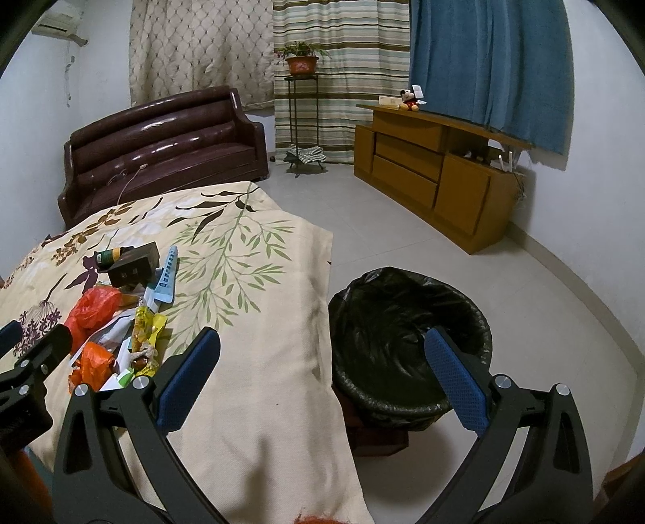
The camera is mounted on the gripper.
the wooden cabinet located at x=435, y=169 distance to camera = 51 inches
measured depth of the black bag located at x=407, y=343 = 16 inches
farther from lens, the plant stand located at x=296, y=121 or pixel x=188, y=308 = the plant stand located at x=296, y=121
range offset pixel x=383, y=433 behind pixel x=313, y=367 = 9 inches
